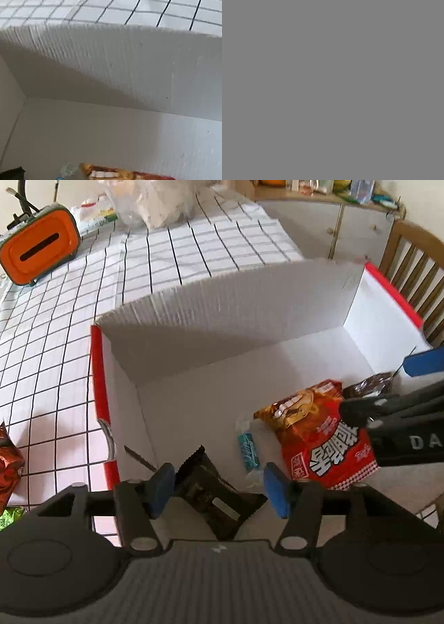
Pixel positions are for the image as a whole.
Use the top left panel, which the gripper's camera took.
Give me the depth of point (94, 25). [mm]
209mm.
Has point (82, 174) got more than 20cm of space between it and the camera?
Yes.
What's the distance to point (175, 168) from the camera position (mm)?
231mm.
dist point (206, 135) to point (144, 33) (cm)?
12.3cm.
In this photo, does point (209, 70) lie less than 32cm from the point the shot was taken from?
Yes.
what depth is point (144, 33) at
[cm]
19.8cm.
